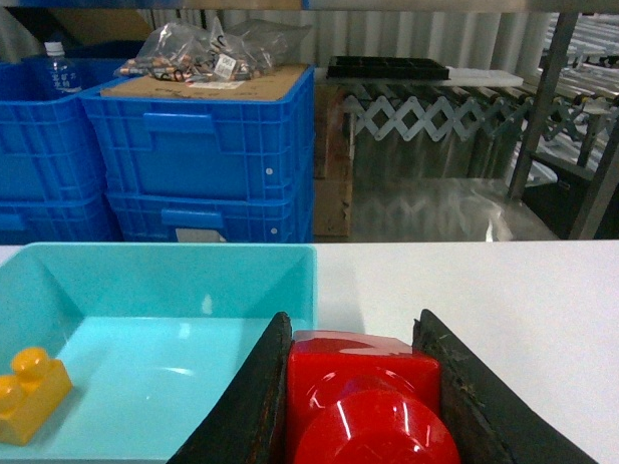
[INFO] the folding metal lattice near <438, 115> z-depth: 1.498 m
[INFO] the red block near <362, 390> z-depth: 0.074 m
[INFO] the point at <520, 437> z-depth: 0.064 m
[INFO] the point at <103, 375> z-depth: 0.403 m
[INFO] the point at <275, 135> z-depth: 0.595 m
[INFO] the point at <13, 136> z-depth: 0.588 m
